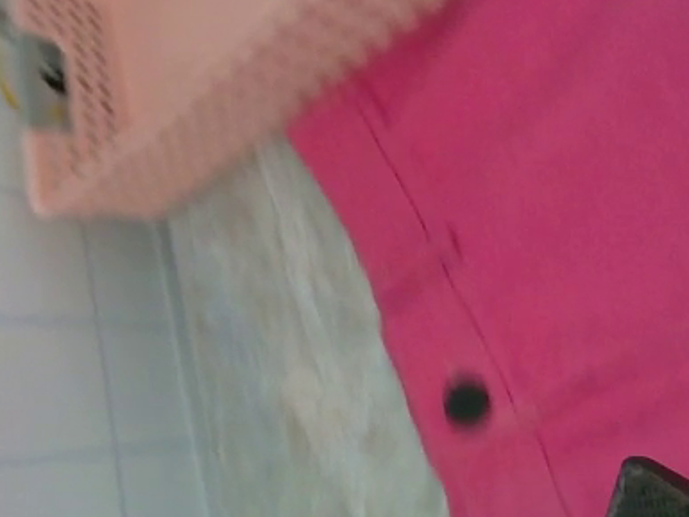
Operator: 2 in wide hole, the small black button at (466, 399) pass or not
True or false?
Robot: true
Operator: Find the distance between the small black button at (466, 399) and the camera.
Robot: The small black button at (466, 399) sits about 11.6 in away.
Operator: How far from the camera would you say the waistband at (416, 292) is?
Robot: Roughly 12.7 in from the viewpoint.
